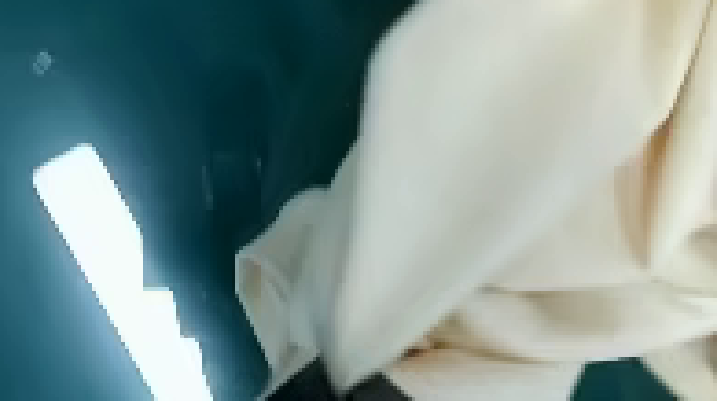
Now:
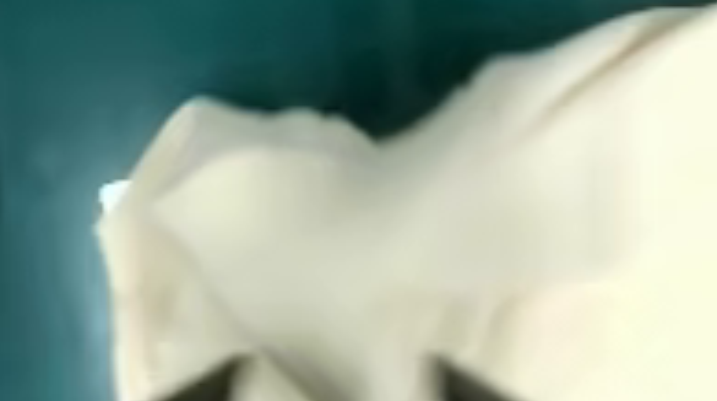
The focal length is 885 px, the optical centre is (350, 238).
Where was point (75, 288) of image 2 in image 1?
out of view
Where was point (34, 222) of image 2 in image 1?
out of view
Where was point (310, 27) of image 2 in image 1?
out of view
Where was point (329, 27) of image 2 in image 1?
out of view
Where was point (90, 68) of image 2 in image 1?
out of view
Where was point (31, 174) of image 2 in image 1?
out of view
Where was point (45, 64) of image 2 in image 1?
out of view
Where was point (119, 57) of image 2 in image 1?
out of view
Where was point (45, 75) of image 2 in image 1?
out of view
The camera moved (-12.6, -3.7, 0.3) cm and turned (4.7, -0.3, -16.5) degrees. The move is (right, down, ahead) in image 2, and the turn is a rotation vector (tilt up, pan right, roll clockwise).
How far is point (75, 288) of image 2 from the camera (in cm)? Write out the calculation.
Match in image 1: out of view, so can't triangulate
Depth: about 30.6 cm
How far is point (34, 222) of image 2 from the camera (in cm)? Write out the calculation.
Match in image 1: out of view, so can't triangulate
Depth: about 30.5 cm
